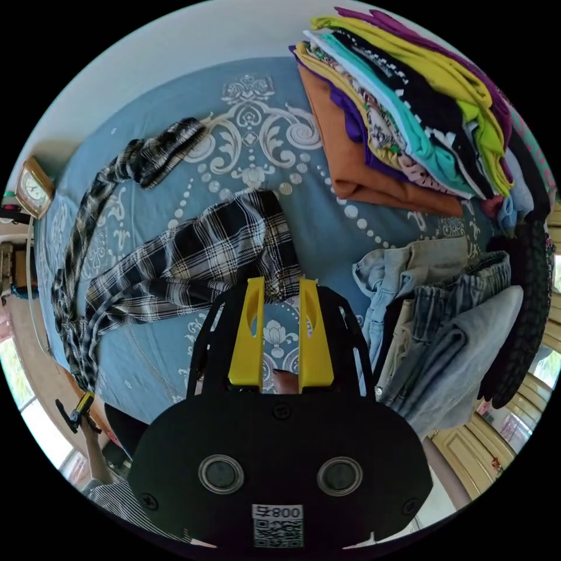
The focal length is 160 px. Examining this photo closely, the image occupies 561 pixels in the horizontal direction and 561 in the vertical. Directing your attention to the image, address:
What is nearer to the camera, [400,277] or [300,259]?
[400,277]

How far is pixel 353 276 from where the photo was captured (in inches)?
9.80

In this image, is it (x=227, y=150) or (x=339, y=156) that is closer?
(x=339, y=156)

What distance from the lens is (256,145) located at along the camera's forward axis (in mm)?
228

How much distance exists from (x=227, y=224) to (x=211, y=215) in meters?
0.032

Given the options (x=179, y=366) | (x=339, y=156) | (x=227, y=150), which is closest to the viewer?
(x=339, y=156)

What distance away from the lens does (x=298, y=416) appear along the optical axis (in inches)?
1.71

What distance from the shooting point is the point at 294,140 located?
0.227 meters

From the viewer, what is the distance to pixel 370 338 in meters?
0.236

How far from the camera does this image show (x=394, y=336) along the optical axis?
0.578 feet

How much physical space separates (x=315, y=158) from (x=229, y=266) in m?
0.236

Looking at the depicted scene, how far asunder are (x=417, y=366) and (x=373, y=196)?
245mm

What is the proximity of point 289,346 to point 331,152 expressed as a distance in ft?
1.039

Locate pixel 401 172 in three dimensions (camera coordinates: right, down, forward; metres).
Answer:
(0.177, -0.164, 0.165)

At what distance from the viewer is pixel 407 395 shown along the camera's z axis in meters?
0.119

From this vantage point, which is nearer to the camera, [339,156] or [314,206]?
[339,156]

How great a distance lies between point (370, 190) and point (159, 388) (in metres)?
0.601

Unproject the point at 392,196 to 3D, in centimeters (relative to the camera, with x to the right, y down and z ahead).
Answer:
(18.7, -14.5, 21.0)

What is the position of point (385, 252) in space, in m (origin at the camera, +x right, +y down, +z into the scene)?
(0.146, -0.045, 0.197)

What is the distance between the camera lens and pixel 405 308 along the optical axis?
0.163m

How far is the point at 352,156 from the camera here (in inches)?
6.68

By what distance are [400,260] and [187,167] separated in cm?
38.8

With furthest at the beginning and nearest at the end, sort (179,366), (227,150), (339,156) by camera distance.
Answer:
(179,366), (227,150), (339,156)
